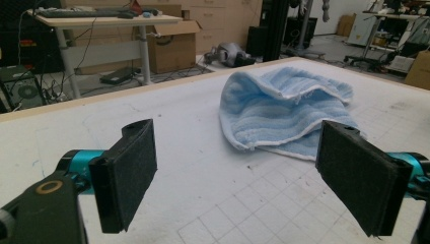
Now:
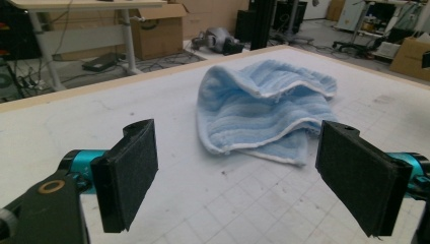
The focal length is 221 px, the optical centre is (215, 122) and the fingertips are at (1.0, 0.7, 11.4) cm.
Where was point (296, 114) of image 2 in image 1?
[316, 115]
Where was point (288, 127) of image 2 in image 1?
[308, 127]
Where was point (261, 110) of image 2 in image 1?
[281, 112]
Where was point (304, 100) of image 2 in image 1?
[322, 104]
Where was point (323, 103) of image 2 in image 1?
[340, 107]
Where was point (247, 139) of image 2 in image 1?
[270, 137]
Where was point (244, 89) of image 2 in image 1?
[266, 92]
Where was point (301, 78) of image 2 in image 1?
[319, 83]
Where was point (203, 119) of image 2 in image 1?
[226, 120]
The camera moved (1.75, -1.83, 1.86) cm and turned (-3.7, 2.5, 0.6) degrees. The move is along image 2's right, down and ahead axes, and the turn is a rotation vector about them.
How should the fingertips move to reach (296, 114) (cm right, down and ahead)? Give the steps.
Match in image 1: (316, 115)
Lens distortion: small
Without the rotation = (316, 115) rotated by (3.7, -2.5, -0.6) degrees = (305, 100)
Parallax in y = 100 - 114 = -14 px
Pixels from centre = 100 - 122 = -22 px
Depth = (focal length * move down - pixels from centre * move ahead) / parallax = (221 * (-1.83) - (-22) * 1.86) / (-14) = (-404.43 - (-40.92)) / (-14) = -363.51 / (-14) = 26.0 cm
Right of the camera = (x - centre x) * depth / focal length = (296 - 215) * 26.0 / 221 = 9.5 cm
Down from the camera = (y - centre y) * depth / focal length = (114 - 122) * 26.0 / 221 = -0.9 cm
Offset = (right, down, depth) - fingertips = (9.5, -0.9, 26.0) - (1.0, 0.7, 11.4) = (8.5, -1.6, 14.6) cm
Between the fingers? no
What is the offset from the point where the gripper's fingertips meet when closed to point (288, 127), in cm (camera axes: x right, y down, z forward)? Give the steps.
Match in image 1: (308, 127)
Lens distortion: small
Without the rotation = (308, 127) rotated by (3.7, -2.5, -0.6) degrees = (297, 112)
Parallax in y = 112 - 127 = -15 px
Pixels from centre = 112 - 122 = -10 px
Depth = (focal length * move down - pixels from centre * move ahead) / parallax = (221 * (-1.83) - (-10) * 1.86) / (-15) = (-404.43 - (-18.6)) / (-15) = -385.83 / (-15) = 25.7 cm
Right of the camera = (x - centre x) * depth / focal length = (288 - 215) * 25.7 / 221 = 8.5 cm
Down from the camera = (y - centre y) * depth / focal length = (127 - 122) * 25.7 / 221 = 0.6 cm
Offset = (right, down, depth) - fingertips = (8.5, 0.6, 25.7) - (1.0, 0.7, 11.4) = (7.5, -0.1, 14.3) cm
Between the fingers? no
